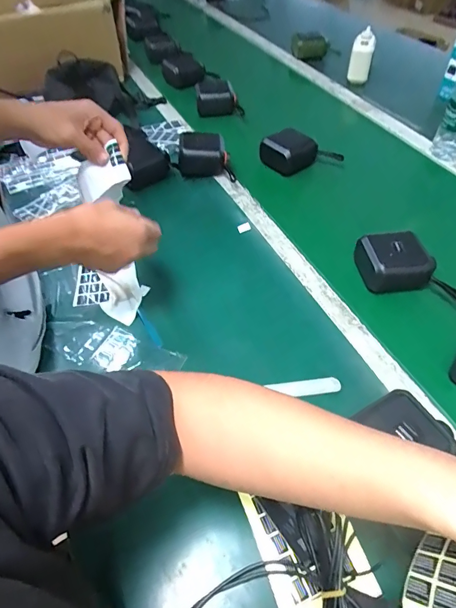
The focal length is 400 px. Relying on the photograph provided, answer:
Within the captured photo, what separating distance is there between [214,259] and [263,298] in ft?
0.36

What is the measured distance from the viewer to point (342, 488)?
0.26 meters

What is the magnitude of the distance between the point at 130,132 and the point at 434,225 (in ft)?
2.62

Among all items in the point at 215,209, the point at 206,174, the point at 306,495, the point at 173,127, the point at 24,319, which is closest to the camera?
the point at 306,495

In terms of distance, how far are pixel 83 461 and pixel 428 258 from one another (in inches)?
20.95

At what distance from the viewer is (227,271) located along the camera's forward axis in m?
0.68

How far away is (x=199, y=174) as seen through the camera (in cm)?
79.6

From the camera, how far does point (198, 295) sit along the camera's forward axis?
66.6 centimetres

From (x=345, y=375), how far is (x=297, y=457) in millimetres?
294

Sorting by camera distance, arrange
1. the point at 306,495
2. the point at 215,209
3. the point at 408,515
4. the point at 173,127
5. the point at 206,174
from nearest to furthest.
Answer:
the point at 408,515 → the point at 306,495 → the point at 215,209 → the point at 206,174 → the point at 173,127

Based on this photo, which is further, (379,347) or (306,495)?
(379,347)

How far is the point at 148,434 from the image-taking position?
28.1cm

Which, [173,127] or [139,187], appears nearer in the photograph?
[139,187]

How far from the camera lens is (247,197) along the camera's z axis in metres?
0.76

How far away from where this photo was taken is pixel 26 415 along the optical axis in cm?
22.1

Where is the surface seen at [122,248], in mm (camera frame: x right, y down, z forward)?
(-126, -65, 471)

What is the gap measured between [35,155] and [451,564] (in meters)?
0.99

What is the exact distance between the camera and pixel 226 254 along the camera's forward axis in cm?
68.3

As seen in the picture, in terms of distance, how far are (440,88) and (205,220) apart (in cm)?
71.6

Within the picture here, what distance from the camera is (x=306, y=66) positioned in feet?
3.60

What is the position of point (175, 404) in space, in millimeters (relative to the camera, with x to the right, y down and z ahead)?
(-42, 80, 319)

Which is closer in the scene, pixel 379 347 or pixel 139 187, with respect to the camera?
pixel 379 347

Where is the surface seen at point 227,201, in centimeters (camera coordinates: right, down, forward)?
(0.0, -18.8, 72.4)
